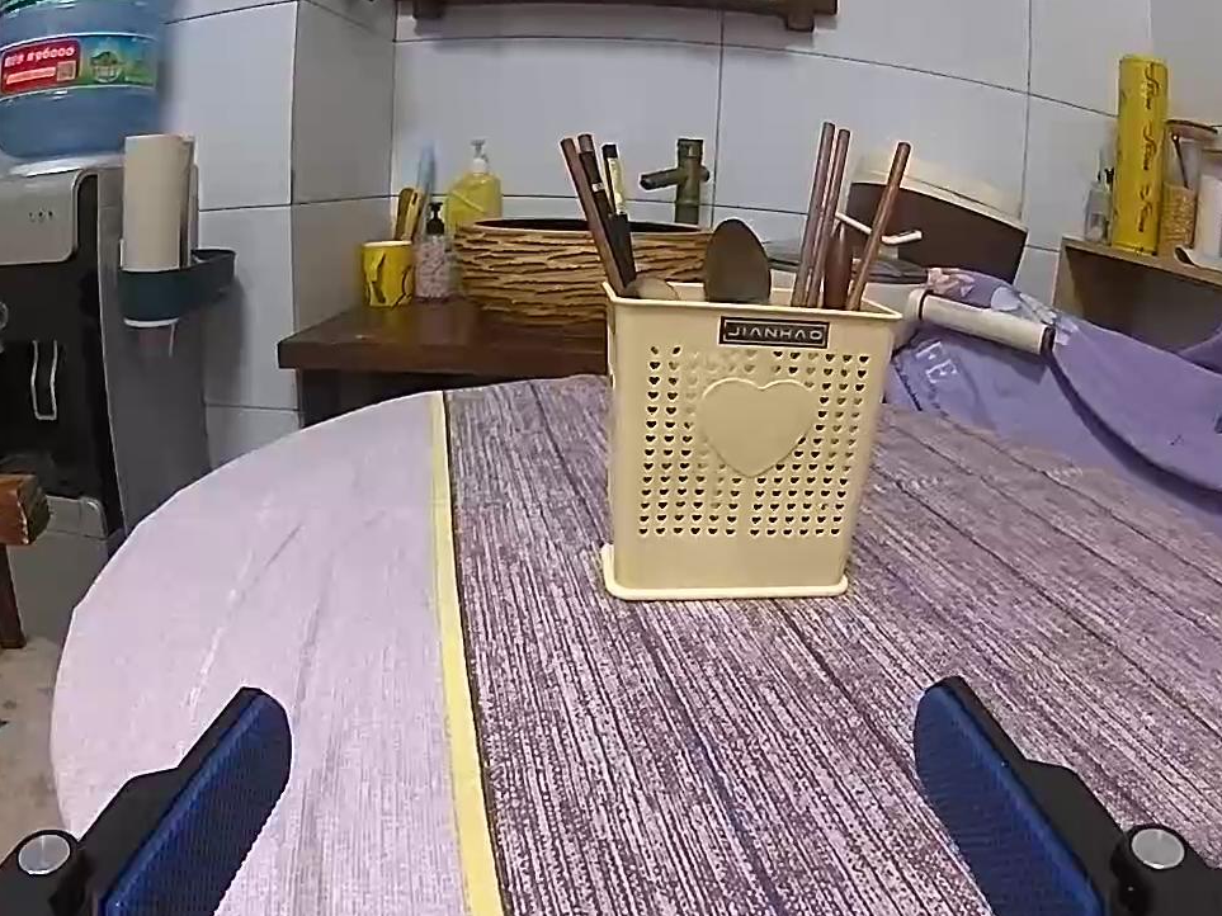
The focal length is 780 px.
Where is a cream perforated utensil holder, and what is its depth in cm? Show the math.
Pixel: (742, 410)
Opposite edges: (609, 440), (872, 446)
Size in the image = √((872 − 609)² + (446 − 440)²) = 263 px
Real size ≈ 13.3 cm
Depth = focal length × real size / size in the image = 780 × 13.3 / 263 = 39.4 cm
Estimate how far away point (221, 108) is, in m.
0.928
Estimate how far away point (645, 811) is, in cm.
25.7
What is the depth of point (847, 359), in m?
0.360
